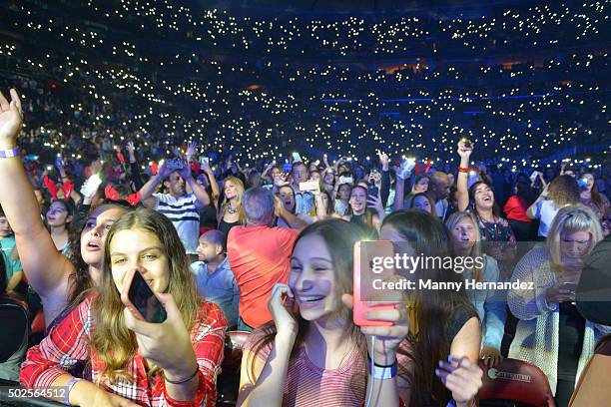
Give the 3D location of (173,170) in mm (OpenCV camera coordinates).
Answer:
(-1308, -331, 4906)

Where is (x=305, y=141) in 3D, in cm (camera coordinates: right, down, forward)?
(-2, -269, 2141)

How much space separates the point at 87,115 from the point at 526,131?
16542 mm

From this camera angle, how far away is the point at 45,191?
20.6 feet

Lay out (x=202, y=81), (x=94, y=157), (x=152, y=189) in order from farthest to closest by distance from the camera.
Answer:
(x=202, y=81) → (x=94, y=157) → (x=152, y=189)

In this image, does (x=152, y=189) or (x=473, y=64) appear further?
(x=473, y=64)

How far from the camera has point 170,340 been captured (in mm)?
1072

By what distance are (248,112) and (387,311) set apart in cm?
1968

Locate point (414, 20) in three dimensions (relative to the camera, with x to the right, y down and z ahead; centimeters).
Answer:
(462, -775, 2098)

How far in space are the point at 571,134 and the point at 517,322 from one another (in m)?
19.7

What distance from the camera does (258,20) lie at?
20.4 m

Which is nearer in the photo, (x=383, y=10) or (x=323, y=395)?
(x=323, y=395)

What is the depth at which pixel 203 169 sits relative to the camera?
6188 mm

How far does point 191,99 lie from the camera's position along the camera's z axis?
18.5 m

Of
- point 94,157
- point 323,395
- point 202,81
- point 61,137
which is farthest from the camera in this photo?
point 202,81

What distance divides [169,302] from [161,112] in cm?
1727

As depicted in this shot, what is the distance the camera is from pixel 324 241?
156cm

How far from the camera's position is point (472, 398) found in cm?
128

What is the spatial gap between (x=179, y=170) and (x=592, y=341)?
3.87 meters

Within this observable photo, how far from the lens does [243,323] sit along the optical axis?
3.10m

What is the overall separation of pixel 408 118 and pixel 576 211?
20107 mm

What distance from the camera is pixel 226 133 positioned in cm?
1959

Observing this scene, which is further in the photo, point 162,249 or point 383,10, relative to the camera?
point 383,10
